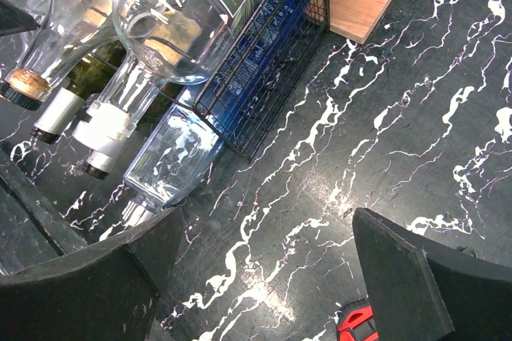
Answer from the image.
Dragging the wine bottle at (92, 74) to the right in the image: toward the centre or away from the centre? Answer: toward the centre
If this photo were rotated 180 degrees, would the wine bottle at (92, 74) end up right of centre? Answer: yes
